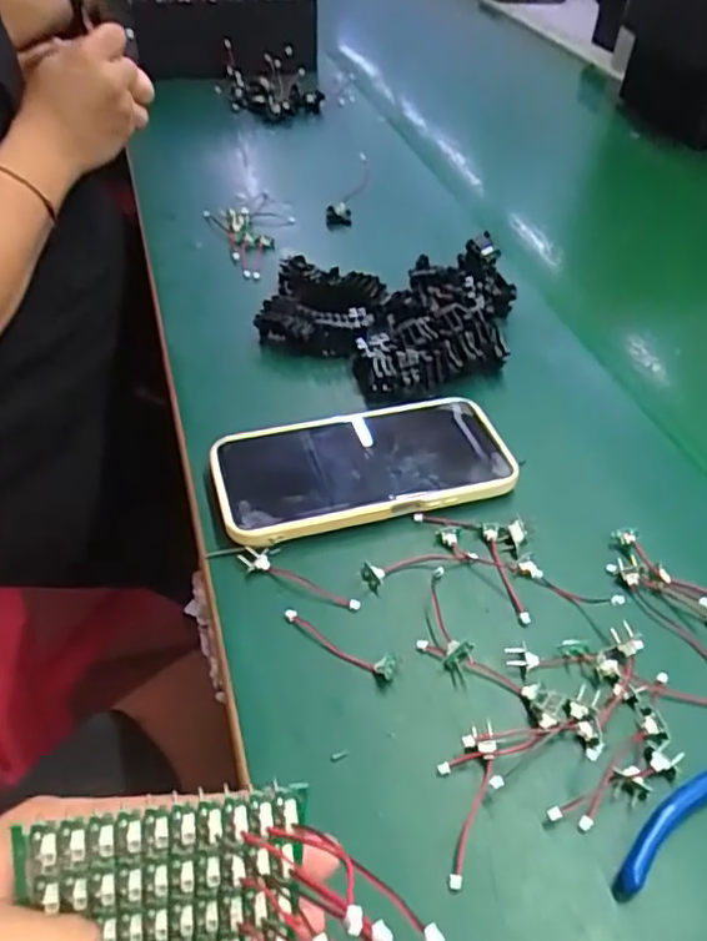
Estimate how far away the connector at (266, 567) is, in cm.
37.4
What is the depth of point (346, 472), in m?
0.42
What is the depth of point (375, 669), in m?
0.34
